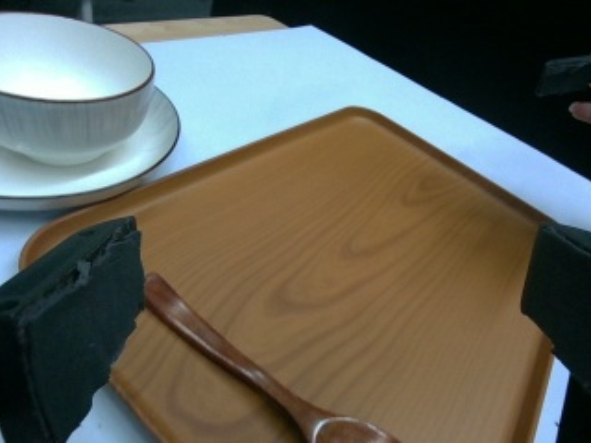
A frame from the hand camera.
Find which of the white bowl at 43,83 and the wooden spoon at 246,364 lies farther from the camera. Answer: The white bowl
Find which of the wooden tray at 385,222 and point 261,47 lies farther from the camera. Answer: Point 261,47
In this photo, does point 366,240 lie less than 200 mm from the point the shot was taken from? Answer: No
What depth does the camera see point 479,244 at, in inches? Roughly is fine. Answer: 13 in
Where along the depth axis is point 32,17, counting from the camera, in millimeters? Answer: 262 mm
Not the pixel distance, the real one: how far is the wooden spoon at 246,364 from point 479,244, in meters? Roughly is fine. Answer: 0.23 m
